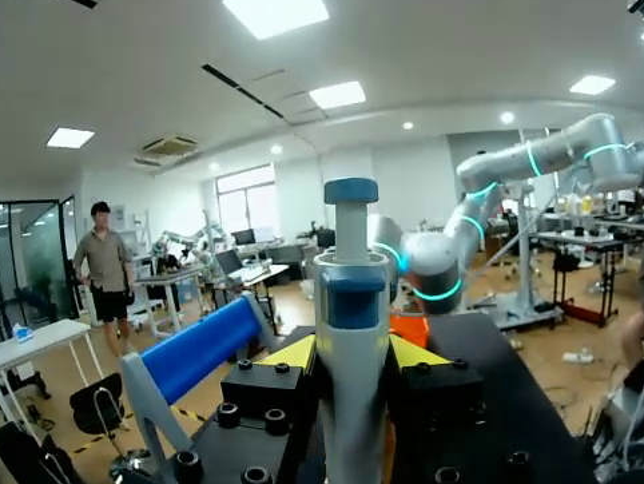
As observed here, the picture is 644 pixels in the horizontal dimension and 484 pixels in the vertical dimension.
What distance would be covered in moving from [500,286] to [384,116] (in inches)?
116.14

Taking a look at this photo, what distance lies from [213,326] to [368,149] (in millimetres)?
5401

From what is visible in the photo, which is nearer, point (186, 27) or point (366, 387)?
point (366, 387)

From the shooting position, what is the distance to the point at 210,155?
4.48 meters

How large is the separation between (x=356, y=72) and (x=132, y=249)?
436.2cm

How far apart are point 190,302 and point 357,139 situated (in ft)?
14.02

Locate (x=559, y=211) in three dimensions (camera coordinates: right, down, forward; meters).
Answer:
(4.604, -0.550, 4.104)

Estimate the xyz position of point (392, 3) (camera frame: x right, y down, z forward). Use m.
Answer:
(0.464, -1.752, 1.488)

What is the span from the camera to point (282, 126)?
404.0 cm

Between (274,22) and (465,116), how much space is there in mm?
3695

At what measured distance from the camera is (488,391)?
1.487ft

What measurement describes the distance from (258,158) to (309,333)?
484.6cm

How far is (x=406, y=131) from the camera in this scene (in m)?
4.69

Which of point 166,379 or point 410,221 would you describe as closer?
point 166,379

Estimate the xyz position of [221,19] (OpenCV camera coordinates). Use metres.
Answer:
(-0.771, -1.558, 1.465)

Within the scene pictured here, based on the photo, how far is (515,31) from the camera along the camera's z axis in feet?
5.22

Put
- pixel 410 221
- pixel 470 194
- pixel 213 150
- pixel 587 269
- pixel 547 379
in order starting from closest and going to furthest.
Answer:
pixel 470 194 < pixel 547 379 < pixel 587 269 < pixel 213 150 < pixel 410 221

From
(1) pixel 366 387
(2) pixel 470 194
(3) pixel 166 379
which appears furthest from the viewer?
(2) pixel 470 194

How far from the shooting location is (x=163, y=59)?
172.4 centimetres

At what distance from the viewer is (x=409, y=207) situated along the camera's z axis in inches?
204.47

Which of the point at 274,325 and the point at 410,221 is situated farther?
the point at 410,221

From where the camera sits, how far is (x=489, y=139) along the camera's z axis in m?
4.76

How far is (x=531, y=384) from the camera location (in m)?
0.41
